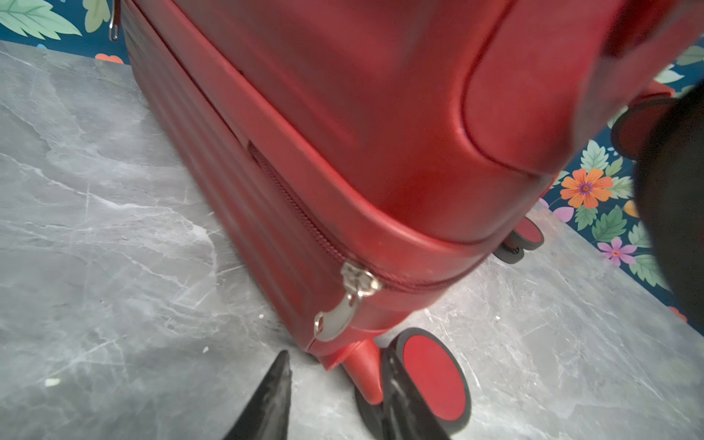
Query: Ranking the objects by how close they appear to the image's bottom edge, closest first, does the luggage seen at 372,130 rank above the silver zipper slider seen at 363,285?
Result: no
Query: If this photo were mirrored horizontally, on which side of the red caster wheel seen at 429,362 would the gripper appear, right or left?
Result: right
